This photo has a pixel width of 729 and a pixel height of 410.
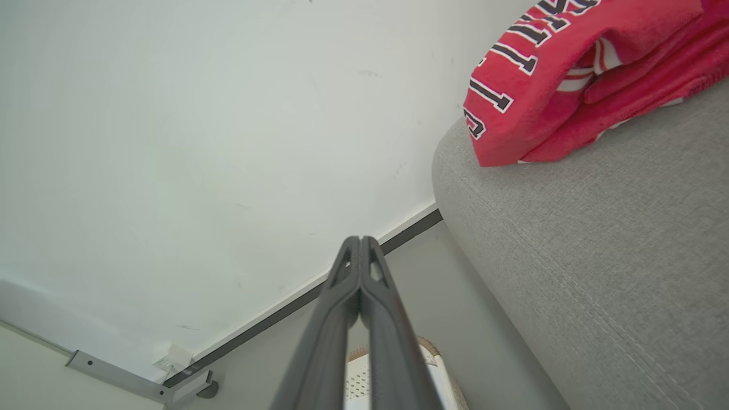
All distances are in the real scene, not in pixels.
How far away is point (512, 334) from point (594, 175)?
0.378 m

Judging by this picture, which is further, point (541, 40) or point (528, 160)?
point (528, 160)

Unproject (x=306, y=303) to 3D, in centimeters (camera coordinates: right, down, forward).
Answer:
(-18.7, 24.7, 90.2)

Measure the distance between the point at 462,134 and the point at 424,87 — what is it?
0.280 m

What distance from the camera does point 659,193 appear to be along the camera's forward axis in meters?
0.168

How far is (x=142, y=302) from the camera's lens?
0.817 m

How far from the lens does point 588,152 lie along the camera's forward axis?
0.717ft

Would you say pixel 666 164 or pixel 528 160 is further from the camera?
pixel 528 160

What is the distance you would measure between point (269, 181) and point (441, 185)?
1.422 ft

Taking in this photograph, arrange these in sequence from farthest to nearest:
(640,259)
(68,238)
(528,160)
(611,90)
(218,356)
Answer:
(218,356) > (68,238) > (528,160) > (611,90) > (640,259)

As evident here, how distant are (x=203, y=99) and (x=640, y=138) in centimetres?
66.6

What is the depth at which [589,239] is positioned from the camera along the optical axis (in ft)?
0.627

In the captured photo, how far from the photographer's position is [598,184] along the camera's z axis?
0.201 m

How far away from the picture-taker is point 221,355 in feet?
3.209

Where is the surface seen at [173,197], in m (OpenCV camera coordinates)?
(-0.453, -0.071, 0.657)

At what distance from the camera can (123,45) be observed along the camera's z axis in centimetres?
48.5

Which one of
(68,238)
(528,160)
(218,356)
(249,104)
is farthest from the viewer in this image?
(218,356)

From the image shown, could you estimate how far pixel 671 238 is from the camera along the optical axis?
153mm

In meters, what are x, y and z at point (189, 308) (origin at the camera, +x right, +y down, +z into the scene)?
(-0.541, 0.253, 0.855)

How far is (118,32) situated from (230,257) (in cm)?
53.3

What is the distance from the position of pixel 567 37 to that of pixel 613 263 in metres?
0.149

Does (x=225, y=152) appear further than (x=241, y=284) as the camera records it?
No

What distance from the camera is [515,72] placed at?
0.206 m
